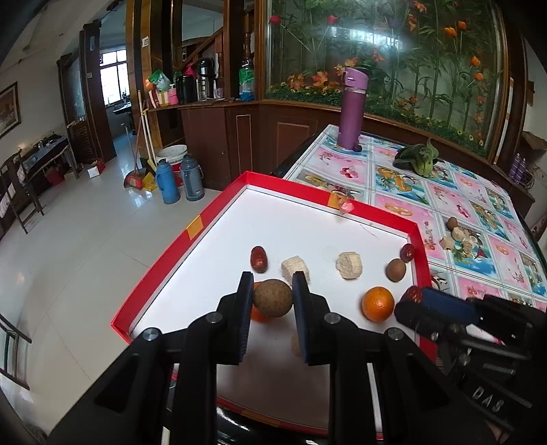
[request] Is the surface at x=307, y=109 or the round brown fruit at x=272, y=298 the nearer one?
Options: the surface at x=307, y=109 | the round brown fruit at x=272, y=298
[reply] the round brown fruit at x=272, y=298
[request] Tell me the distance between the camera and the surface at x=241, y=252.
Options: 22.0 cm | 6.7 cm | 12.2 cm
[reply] 22.0 cm
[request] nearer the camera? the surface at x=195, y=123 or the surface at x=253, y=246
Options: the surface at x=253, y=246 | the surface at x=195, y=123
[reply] the surface at x=253, y=246
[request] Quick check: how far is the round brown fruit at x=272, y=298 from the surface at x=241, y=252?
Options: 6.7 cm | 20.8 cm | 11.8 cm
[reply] 11.8 cm
